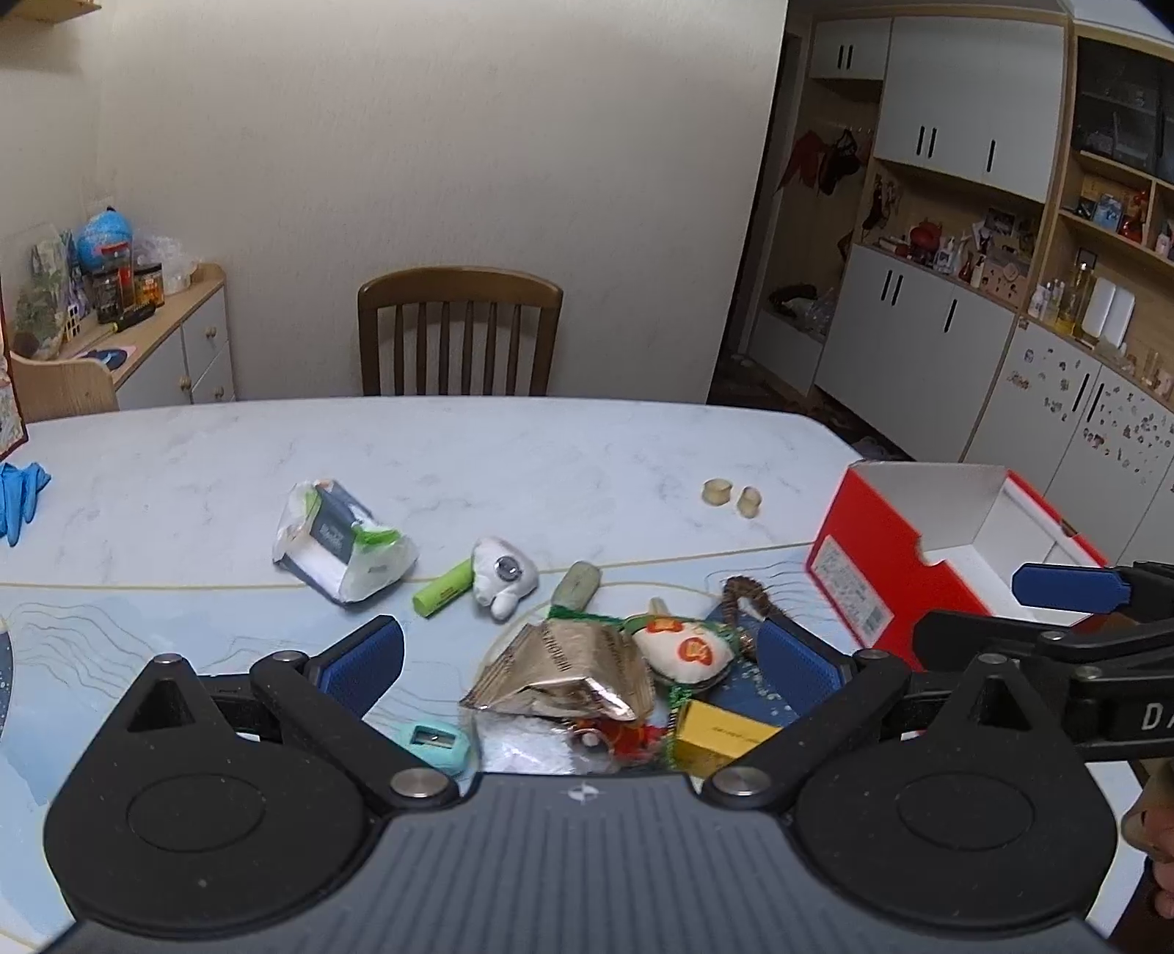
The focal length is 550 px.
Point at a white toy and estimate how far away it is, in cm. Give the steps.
Location: (503, 571)
Endpoints: (472, 553), (521, 597)
Span in the image = √((521 - 472)² + (597 - 553)²) = 66 px
Physical span ≈ 4.6 cm
Depth = focal length · physical span / span in the image = 550 · 4.6 / 66 = 38.3 cm
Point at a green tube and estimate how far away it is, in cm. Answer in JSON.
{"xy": [442, 591], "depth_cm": 36.7}
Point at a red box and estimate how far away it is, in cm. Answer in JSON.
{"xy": [910, 541], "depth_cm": 34.4}
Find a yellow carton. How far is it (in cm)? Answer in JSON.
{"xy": [715, 737], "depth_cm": 27.9}
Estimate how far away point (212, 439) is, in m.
0.501
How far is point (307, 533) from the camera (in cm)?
36.8
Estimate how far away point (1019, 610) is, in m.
0.445
